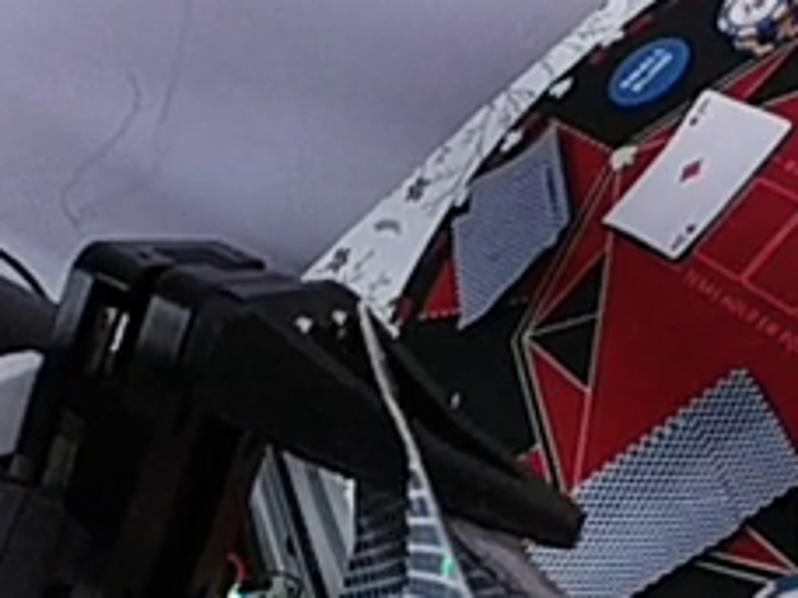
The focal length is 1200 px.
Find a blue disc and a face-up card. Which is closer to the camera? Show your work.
Blue disc: at (649, 68), depth ~ 62.1 cm
Face-up card: at (726, 138), depth ~ 55.3 cm
Depths: 55.3 < 62.1
Answer: face-up card
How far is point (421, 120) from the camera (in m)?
0.761
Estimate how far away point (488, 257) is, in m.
0.601
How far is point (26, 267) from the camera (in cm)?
71.3
